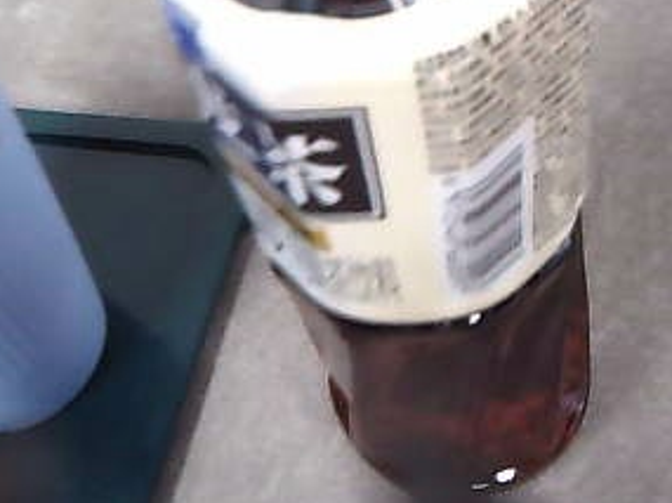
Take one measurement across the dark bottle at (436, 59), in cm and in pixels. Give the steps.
Real size: about 5.9 cm
Edges: (185, 59), (588, 59)
Size in pixels = 588 - 185 = 403 px
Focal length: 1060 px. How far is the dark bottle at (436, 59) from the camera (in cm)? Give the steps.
Depth = focal length * real size / size in pixels = 1060 * 5.9 / 403 = 15.5 cm
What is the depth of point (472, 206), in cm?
16.4
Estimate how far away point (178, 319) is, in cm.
30.8
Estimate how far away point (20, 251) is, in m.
0.253
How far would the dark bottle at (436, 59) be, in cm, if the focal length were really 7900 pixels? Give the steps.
Depth = focal length * real size / size in pixels = 7900 * 5.9 / 403 = 115.7 cm
